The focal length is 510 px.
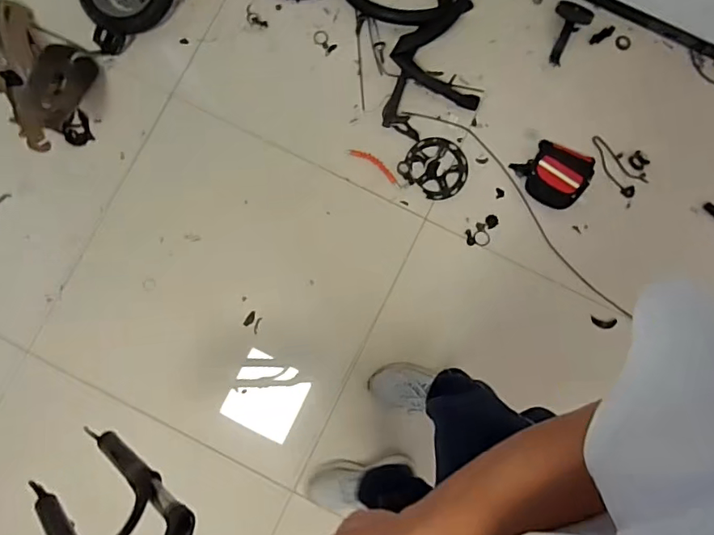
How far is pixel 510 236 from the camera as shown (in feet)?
4.61

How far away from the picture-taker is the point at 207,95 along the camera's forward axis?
1.43 metres

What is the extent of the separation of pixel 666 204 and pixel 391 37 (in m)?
0.90

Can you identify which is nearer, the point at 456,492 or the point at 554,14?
the point at 456,492

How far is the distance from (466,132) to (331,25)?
0.49 m

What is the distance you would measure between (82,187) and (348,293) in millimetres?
799

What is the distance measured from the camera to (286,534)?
4.129 ft

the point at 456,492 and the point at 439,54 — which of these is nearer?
the point at 456,492

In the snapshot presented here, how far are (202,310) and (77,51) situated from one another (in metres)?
0.79

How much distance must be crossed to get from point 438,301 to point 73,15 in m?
1.44

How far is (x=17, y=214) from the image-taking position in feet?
4.65

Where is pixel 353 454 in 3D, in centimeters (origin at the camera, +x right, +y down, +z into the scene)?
(-0.8, 46.6, 131.4)

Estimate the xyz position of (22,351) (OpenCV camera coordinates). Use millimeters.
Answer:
(-900, 221, 1401)

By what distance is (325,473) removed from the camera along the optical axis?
130.6cm

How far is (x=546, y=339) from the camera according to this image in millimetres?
1240

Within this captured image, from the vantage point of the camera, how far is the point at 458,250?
1359 mm

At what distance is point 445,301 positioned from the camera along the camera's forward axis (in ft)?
4.43

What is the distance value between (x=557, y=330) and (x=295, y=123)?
2.864 feet

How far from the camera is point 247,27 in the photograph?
4.676 feet

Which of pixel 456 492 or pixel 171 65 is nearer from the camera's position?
pixel 456 492

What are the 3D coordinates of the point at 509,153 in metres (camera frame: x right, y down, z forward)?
(0.429, -0.323, 1.417)
